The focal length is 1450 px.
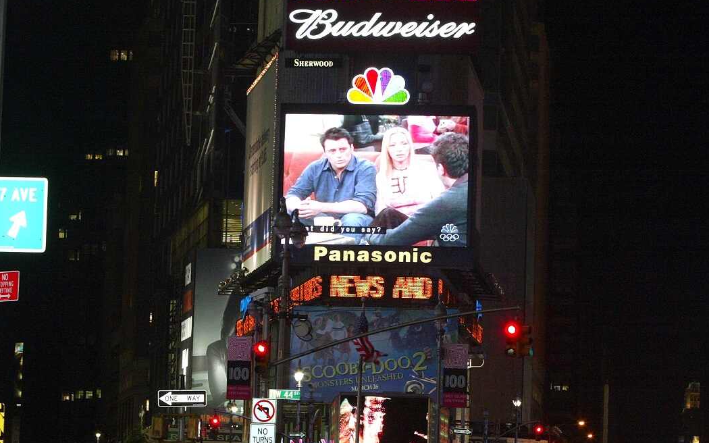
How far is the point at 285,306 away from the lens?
1492 inches

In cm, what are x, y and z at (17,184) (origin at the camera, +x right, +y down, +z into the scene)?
(-441, -49, 1902)

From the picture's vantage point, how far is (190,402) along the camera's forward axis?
36187mm

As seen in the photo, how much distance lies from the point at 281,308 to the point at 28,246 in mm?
19492

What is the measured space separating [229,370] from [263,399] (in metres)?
5.16

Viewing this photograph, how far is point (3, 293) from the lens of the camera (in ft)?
64.9

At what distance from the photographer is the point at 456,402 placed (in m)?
54.8

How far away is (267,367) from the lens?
3847 cm

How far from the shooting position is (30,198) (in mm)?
18961

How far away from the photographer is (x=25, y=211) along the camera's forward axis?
1894 cm

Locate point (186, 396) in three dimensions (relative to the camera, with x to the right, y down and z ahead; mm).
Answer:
(-4185, 4355, 36098)

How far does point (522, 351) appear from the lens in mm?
38862

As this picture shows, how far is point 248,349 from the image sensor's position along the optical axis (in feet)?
130

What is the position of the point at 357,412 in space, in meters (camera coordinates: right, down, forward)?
(0.10, 6.28, 47.54)

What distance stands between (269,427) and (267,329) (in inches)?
449
